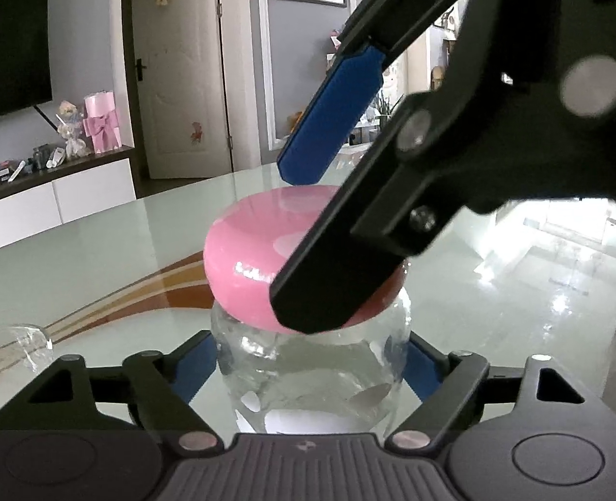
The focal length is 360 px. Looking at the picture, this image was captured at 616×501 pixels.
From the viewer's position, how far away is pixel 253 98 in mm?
2780

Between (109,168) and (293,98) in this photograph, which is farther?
(293,98)

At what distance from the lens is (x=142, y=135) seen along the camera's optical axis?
3273mm

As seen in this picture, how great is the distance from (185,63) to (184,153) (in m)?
0.881

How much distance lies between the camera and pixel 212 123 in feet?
10.081

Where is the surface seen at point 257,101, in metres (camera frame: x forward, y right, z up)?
(2.774, -0.399, 1.190)

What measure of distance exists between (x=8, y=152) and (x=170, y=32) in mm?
1739

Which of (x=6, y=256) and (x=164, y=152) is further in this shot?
(x=164, y=152)

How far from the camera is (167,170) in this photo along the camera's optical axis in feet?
11.397

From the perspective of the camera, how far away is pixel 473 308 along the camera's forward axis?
14.62 inches

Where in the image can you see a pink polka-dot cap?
[264, 254]

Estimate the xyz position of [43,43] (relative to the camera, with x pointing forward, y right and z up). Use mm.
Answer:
(1517, -1591, 1246)

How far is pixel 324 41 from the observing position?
9.785 feet

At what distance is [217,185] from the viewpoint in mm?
823

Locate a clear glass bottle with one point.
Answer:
(312, 370)

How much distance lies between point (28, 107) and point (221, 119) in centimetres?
169.6

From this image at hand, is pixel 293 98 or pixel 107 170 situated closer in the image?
pixel 107 170

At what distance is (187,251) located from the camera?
0.544 meters

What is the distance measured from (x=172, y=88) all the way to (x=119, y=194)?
152.0 centimetres
